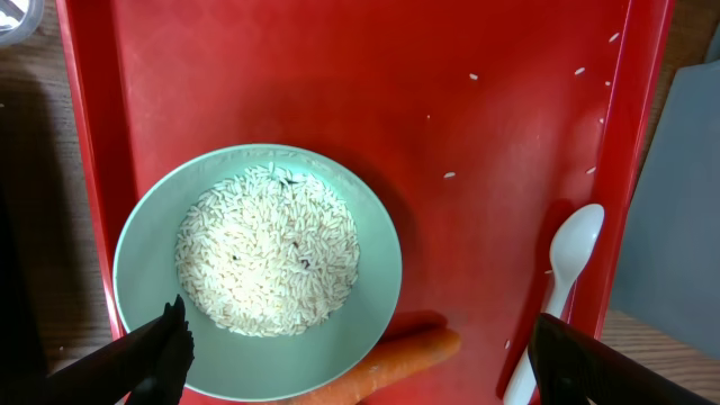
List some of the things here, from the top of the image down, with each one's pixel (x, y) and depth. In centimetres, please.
red tray: [479, 127]; 21.0 cm
white plastic spoon: [572, 246]; 23.4 cm
white rice: [270, 251]; 18.6 cm
gray plastic object: [667, 277]; 23.0 cm
orange carrot: [389, 362]; 21.7 cm
light green bowl: [226, 366]; 18.1 cm

